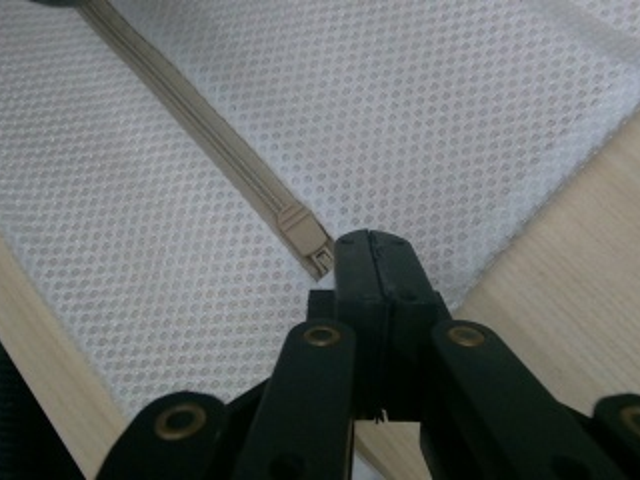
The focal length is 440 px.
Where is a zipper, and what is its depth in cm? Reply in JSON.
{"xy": [293, 221], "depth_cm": 14.1}
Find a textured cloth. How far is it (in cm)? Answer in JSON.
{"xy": [425, 111], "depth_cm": 14.4}
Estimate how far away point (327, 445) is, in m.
0.046
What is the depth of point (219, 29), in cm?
15.8
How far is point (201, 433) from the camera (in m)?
0.051
